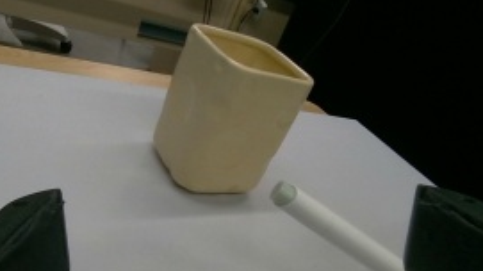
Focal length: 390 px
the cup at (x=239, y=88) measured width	98 mm
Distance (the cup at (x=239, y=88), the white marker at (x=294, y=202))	102 mm
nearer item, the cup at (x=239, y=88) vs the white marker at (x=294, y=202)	the white marker
